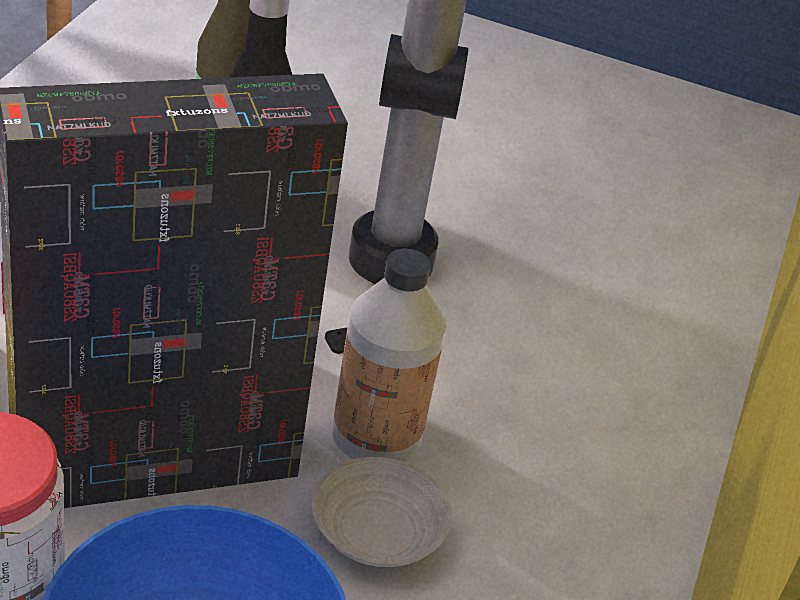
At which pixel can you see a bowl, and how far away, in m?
(381, 511), 1.023 m

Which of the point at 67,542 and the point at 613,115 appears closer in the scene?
the point at 67,542

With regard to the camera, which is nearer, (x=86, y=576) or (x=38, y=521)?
(x=38, y=521)

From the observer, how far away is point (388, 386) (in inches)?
39.74

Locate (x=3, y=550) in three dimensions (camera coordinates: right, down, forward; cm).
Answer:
(-22.1, 14.0, 81.2)

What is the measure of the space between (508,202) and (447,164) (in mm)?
75

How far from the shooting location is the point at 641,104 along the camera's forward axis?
1.506 meters

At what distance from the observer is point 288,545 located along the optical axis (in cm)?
91.2

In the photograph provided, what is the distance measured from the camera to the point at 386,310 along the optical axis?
987mm

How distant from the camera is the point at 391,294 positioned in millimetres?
985

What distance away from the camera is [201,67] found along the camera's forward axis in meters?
1.206

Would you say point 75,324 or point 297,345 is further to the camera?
point 297,345

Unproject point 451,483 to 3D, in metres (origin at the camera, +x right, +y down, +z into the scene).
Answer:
(0.037, 0.133, 1.058)

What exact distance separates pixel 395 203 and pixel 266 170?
1.097ft

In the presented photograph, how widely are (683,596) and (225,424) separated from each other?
0.338 meters

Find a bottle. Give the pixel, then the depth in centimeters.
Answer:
[389,363], 99.6 centimeters

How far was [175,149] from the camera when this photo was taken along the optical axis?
82.4cm

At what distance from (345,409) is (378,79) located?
522 millimetres

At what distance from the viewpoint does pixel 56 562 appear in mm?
861
